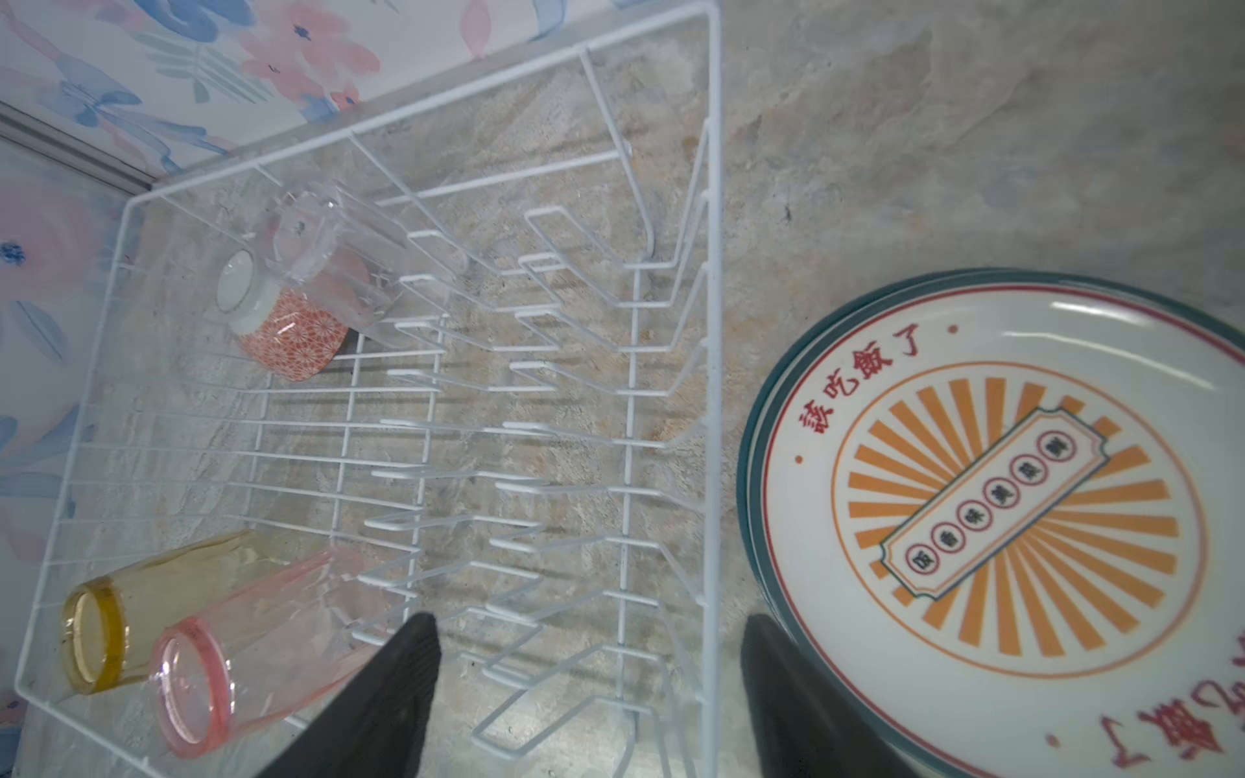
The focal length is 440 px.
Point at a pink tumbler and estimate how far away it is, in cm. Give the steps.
Pixel: (266, 649)
Edges: (236, 591), (295, 711)
Apparent size = √((295 − 236)² + (711 − 591)²) = 134 px
True size ≈ 7.1 cm
Depth = focal length × true size ÷ apparent size = 440 × 7.1 ÷ 134 = 23.3 cm
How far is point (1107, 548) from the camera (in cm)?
15.9
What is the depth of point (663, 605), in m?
0.239
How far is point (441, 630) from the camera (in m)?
0.300
